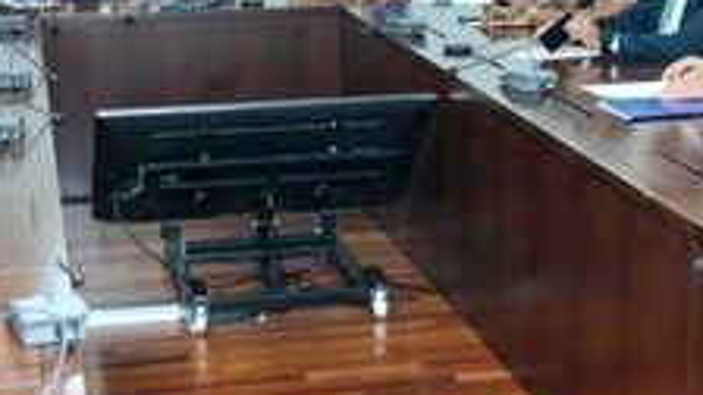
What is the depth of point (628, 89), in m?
3.943
